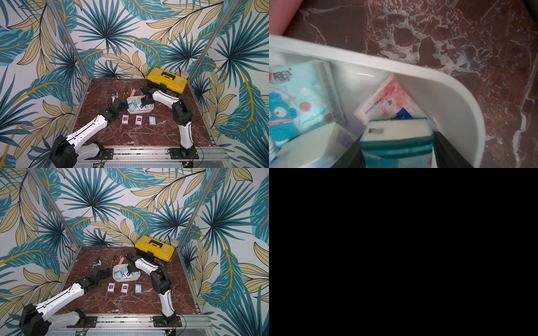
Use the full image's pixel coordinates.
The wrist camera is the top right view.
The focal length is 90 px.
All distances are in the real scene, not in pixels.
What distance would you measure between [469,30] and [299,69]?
7.13 inches

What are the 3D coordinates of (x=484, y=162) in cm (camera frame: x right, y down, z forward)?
(13.3, 11.9, 15.0)

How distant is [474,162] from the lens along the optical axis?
6.6cm

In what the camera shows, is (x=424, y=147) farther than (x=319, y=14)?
No

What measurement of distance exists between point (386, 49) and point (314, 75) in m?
0.072

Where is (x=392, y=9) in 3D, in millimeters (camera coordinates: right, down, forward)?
(-10, -77, 107)

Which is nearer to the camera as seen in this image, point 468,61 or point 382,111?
point 382,111

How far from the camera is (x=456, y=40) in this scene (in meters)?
0.118

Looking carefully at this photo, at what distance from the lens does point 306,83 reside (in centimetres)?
8.1

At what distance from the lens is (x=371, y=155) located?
6.4cm

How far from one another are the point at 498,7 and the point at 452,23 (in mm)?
61

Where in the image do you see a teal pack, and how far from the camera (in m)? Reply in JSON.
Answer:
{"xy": [395, 151], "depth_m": 0.063}

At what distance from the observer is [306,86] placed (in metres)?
0.081

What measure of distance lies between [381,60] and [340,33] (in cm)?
8.9

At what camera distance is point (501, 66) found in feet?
0.420

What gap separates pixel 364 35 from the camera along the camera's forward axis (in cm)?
10.9

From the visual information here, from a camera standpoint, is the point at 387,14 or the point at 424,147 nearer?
the point at 424,147

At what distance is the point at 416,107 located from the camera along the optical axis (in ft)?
0.298
